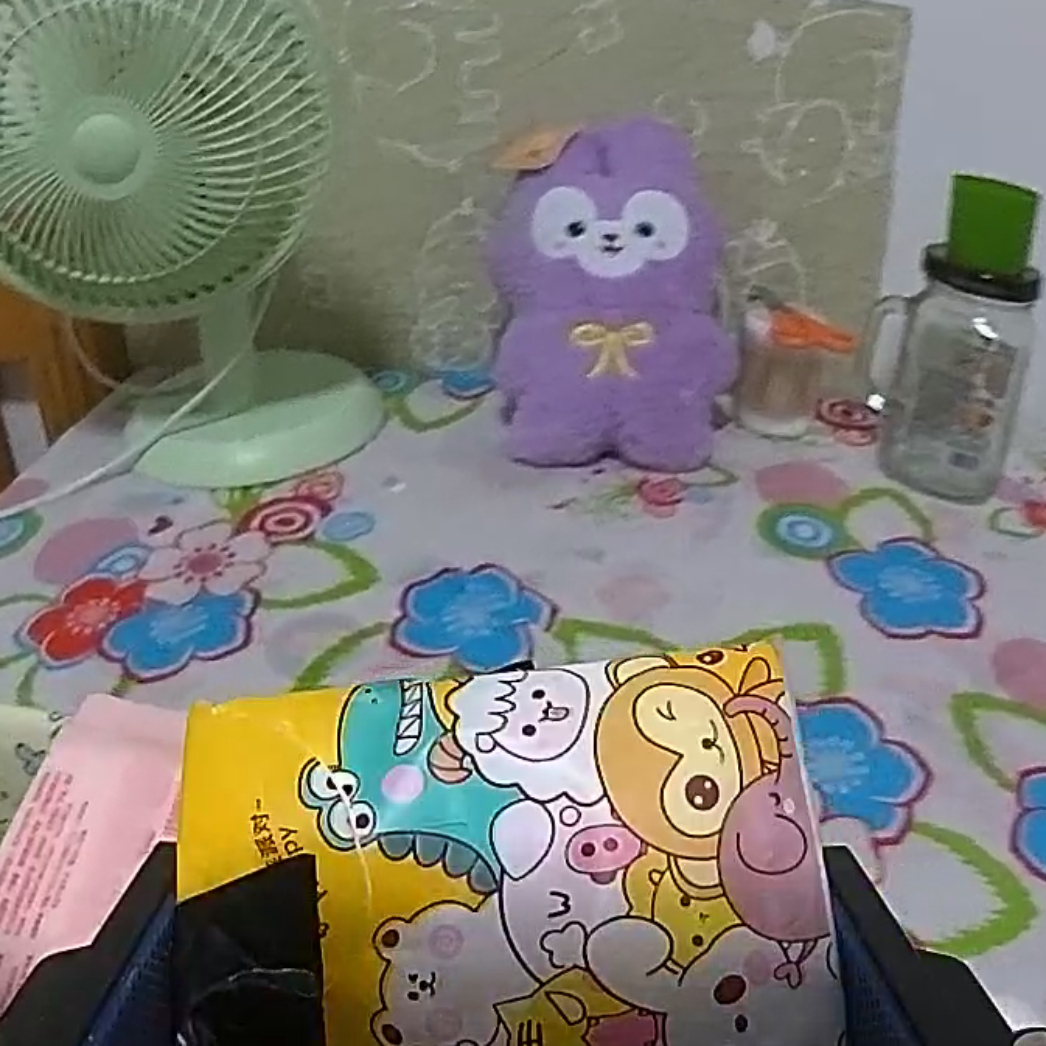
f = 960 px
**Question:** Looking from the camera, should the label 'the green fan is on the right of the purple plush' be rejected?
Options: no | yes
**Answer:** yes

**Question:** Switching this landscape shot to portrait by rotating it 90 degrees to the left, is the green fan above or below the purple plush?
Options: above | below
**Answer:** below

